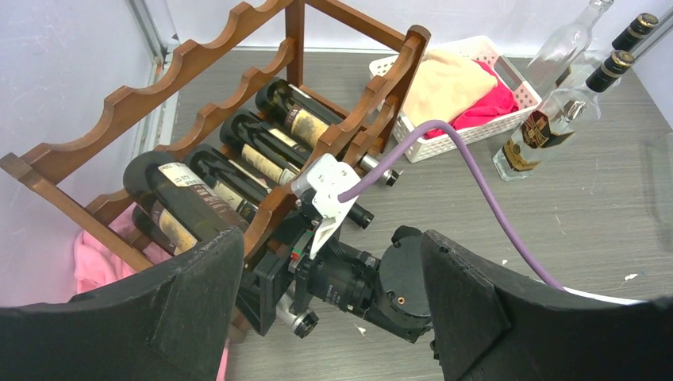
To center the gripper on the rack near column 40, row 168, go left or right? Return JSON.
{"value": "left"}
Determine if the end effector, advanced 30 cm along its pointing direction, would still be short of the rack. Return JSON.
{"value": false}
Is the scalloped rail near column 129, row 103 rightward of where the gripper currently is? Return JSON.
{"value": false}
